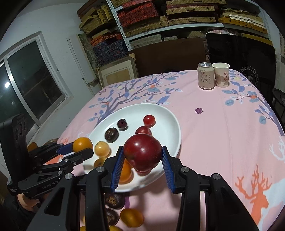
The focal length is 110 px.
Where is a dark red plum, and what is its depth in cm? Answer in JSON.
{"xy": [142, 152], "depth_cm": 9.9}
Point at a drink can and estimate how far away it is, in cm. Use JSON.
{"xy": [206, 76], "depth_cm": 31.0}
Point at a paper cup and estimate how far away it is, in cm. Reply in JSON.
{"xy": [221, 74], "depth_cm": 29.0}
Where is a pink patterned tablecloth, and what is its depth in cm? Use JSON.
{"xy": [222, 133], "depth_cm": 20.5}
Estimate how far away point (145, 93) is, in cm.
45.2
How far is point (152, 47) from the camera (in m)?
1.051
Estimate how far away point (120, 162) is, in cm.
9.5
